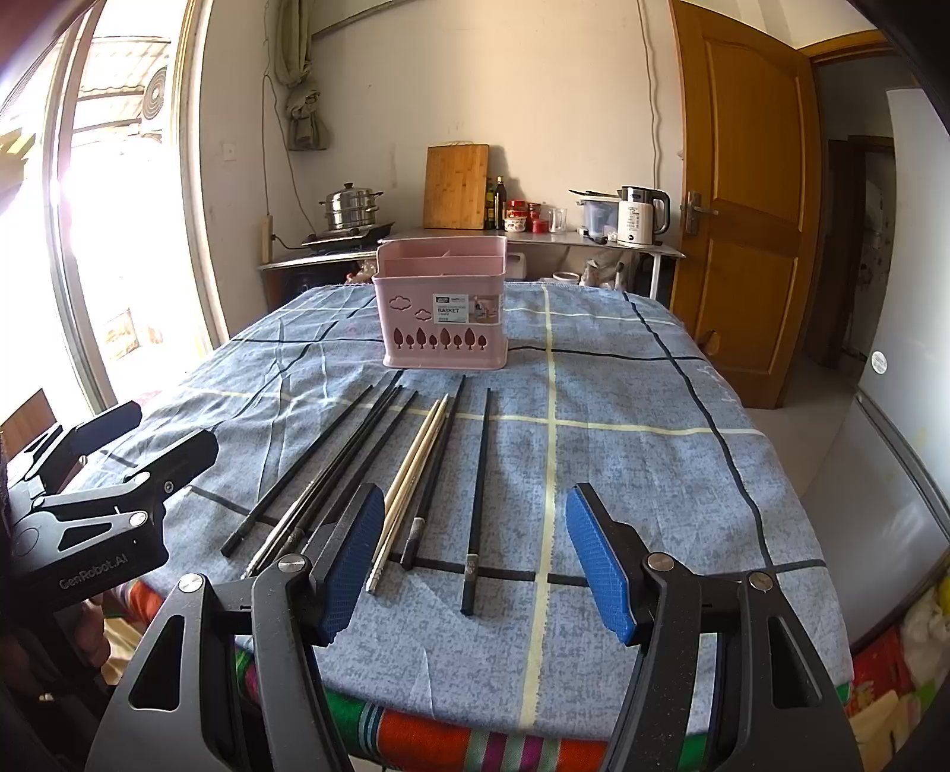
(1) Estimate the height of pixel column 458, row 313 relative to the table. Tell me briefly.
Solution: Its height is 61 mm.
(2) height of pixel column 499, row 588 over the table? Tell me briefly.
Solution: It's 0 mm up.
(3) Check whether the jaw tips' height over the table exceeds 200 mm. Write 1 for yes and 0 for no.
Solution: 0
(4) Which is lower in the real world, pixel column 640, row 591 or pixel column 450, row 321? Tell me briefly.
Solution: Pixel column 450, row 321 is lower.
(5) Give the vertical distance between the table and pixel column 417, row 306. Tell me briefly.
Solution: It's 70 mm up.
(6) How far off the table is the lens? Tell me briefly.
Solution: The camera is at 192 mm.
